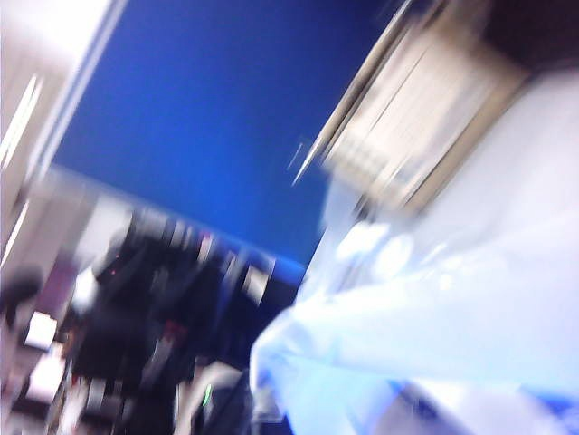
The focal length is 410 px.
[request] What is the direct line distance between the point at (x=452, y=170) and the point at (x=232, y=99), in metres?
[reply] 0.343 metres.
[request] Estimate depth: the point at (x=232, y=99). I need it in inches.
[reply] 24.9 inches.
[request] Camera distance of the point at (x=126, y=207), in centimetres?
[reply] 62.1 centimetres.
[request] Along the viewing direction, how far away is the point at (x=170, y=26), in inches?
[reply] 23.2 inches.
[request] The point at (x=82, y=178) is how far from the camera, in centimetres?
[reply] 59.8 centimetres.
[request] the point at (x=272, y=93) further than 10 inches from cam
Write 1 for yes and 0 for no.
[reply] 1
